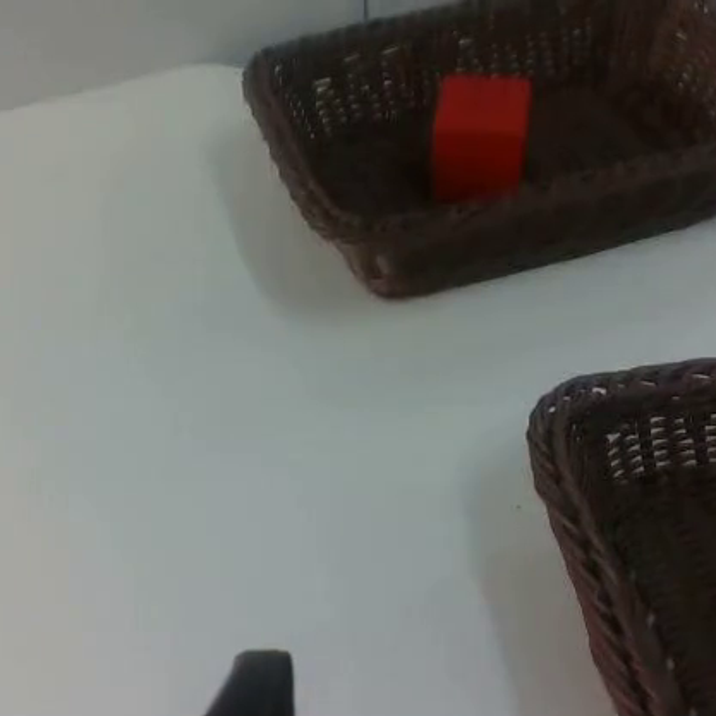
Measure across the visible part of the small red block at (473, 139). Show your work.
Physical span ≈ 4.8 cm
Edge pixels: (433, 137), (524, 142)
Apparent span = √((524 - 433)² + (142 - 137)²) = 91 px
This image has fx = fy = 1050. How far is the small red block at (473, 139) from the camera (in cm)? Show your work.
Depth = focal length × physical span / apparent span = 1050 × 4.8 / 91 = 55.4 cm
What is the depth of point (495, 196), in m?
0.52
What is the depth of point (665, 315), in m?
0.56
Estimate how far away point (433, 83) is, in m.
0.65
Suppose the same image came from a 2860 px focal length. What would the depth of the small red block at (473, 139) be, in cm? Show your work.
Depth = focal length × physical span / apparent span = 2860 × 4.8 / 91 = 150.9 cm
